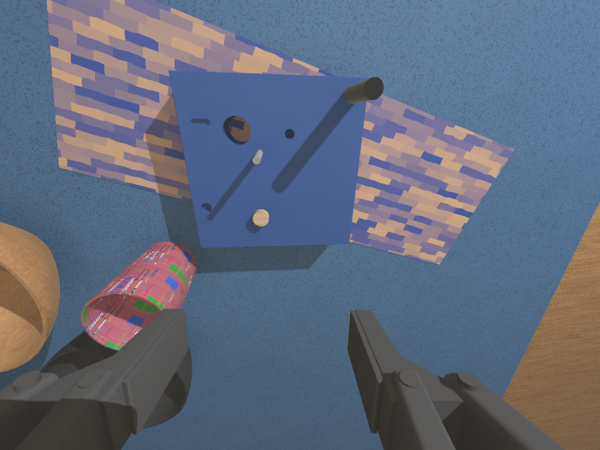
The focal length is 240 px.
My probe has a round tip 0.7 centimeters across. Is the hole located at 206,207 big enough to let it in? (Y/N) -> Y
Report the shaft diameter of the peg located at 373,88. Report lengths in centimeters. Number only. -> 1.7
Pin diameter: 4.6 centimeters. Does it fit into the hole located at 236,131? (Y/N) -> N
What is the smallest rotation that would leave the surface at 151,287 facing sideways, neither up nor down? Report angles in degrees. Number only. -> 2
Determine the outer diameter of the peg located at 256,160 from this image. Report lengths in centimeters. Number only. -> 0.7
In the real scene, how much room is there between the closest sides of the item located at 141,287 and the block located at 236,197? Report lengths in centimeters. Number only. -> 3.9
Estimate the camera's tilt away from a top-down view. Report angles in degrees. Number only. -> 25
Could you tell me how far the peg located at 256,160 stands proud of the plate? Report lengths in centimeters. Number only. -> 4.9
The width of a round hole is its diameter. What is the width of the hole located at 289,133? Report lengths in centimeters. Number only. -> 1.1
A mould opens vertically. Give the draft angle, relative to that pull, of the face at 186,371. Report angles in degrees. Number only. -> 6
